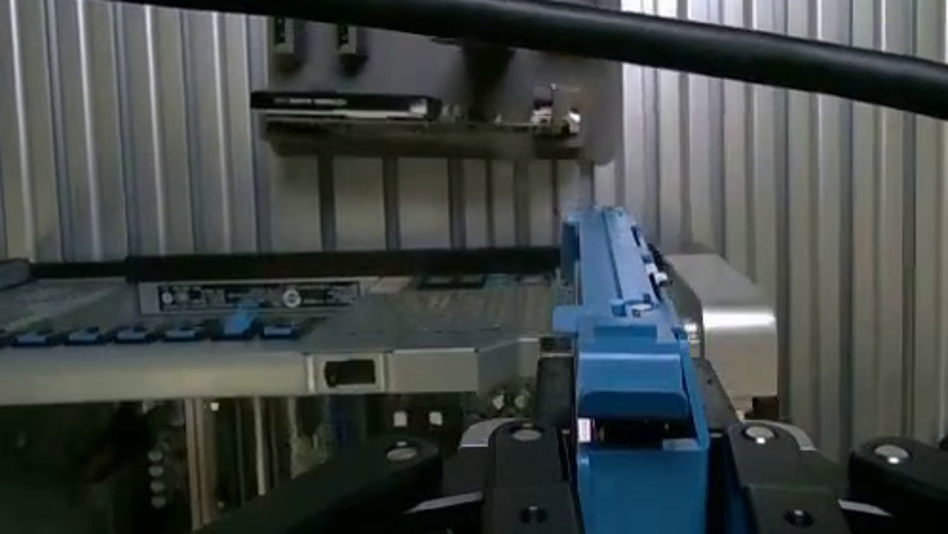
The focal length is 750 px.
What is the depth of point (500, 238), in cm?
45.3
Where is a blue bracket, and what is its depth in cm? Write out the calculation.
Location: (641, 422)
Opposite edges: (576, 401), (696, 383)
Size in pixels = √((696 − 576)² + (401 − 383)²) = 121 px
Real size ≈ 2.0 cm
Distance from the camera = focal length × real size / size in pixels = 750 × 2.0 / 121 = 12.4 cm
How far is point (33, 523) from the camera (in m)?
0.358
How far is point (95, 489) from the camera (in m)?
0.407
